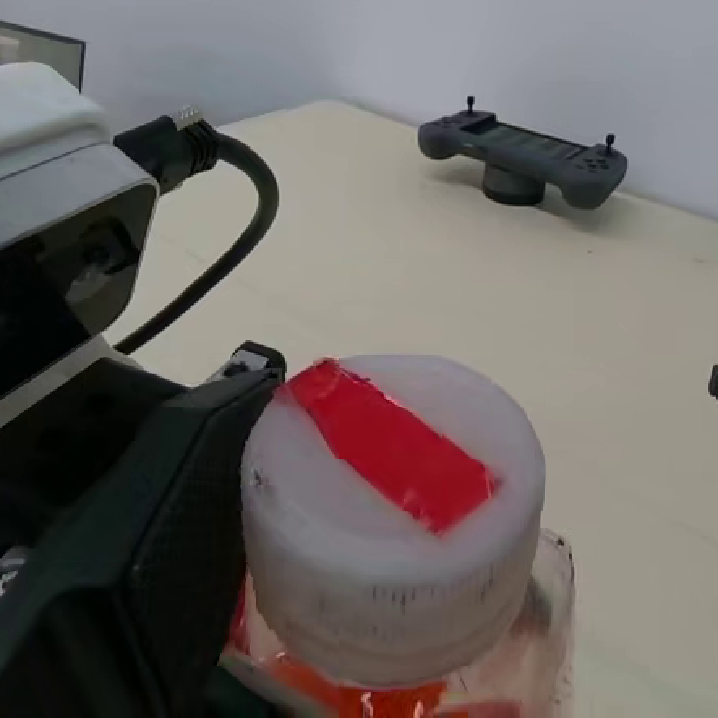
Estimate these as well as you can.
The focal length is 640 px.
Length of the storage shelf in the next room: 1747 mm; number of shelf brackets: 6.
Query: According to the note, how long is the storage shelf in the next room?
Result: 1747 mm
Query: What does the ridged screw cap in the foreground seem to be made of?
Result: Translucent white plastic
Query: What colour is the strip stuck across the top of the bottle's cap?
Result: The strip is red.
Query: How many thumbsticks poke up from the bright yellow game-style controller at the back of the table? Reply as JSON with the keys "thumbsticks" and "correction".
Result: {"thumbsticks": 2, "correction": "The controller is dark grey, not bright yellow."}
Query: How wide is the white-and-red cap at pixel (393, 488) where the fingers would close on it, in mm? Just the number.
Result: 37
